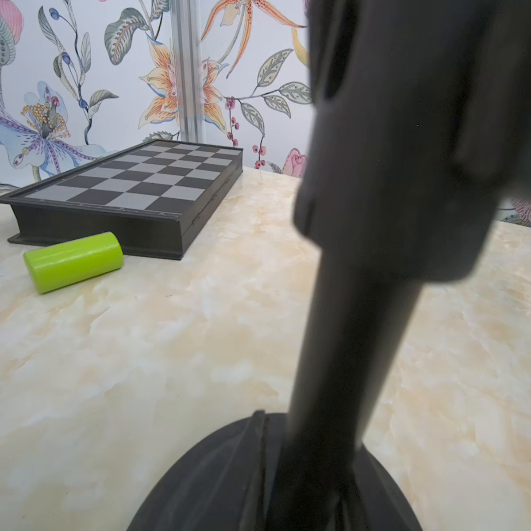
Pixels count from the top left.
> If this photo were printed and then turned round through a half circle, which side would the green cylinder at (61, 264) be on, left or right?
right
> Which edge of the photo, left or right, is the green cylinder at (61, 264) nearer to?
left
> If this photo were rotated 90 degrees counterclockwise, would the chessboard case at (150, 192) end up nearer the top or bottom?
bottom
